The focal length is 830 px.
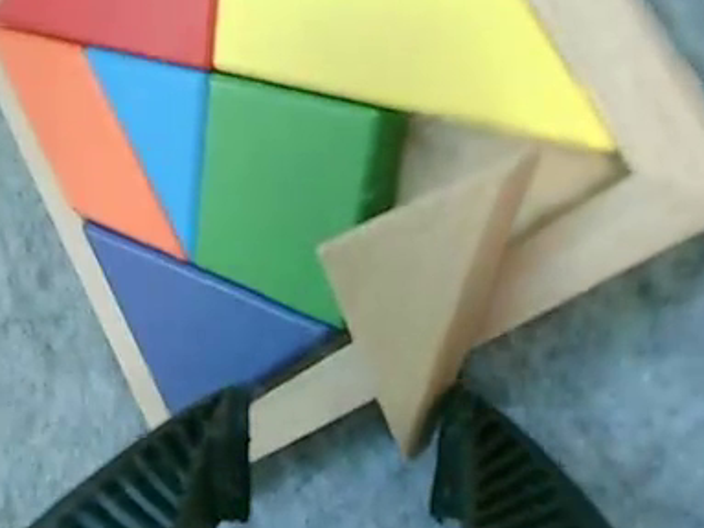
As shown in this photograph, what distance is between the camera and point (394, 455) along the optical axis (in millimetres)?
143

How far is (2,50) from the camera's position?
0.580ft

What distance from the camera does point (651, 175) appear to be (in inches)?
3.99

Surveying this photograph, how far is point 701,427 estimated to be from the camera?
4.37 inches

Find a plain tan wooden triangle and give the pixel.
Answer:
(432, 282)

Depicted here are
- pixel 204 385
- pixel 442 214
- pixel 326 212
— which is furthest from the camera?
pixel 204 385

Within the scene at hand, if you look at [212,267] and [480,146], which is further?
[212,267]

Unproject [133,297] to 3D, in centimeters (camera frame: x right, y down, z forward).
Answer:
(-4.4, 0.7, 16.4)

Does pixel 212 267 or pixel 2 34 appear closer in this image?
pixel 212 267

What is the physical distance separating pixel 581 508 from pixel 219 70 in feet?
0.293

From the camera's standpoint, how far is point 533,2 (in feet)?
0.347

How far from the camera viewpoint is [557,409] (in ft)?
0.403

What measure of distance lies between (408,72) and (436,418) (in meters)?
0.053

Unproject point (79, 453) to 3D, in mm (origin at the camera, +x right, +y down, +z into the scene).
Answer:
(-67, 47, 203)

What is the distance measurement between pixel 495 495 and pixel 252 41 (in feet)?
0.258

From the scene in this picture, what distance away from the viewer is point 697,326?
4.29 inches

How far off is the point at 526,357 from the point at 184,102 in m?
0.072

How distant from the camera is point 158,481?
10.3 cm
